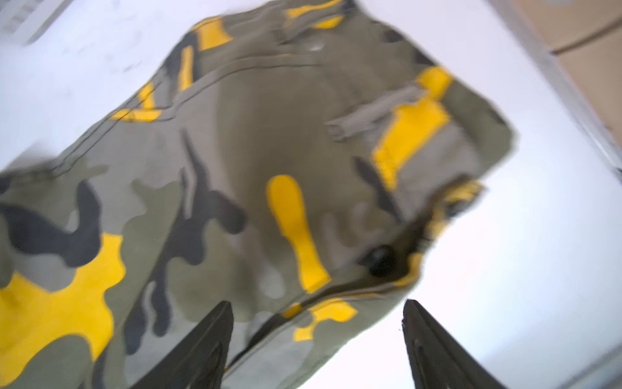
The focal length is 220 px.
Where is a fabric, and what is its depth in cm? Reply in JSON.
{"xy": [296, 142], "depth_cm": 15.0}
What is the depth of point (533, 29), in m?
0.213
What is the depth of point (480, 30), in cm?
17.0
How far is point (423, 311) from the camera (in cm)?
8.3
